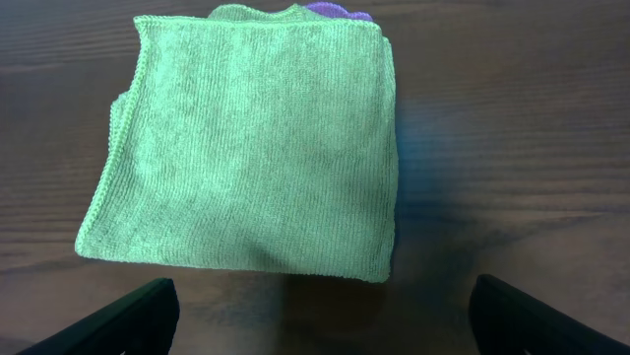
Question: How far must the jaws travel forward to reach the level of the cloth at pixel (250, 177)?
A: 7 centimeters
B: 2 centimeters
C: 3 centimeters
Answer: A

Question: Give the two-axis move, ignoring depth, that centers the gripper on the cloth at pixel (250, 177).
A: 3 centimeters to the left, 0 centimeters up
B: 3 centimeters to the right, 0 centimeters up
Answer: A

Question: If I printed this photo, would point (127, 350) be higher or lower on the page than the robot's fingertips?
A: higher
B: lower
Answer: B

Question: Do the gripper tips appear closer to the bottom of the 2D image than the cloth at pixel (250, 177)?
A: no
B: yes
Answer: B

